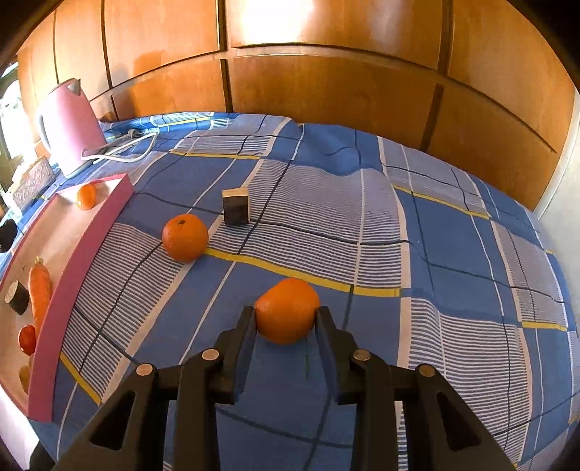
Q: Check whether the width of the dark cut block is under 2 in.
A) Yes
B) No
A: A) Yes
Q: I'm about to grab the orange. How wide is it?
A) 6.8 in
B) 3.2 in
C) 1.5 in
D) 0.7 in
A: C) 1.5 in
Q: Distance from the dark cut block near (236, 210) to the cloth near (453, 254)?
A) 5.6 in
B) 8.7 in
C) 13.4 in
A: B) 8.7 in
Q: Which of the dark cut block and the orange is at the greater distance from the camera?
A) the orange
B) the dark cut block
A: B) the dark cut block
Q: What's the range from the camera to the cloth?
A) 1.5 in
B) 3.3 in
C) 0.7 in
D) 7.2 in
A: D) 7.2 in
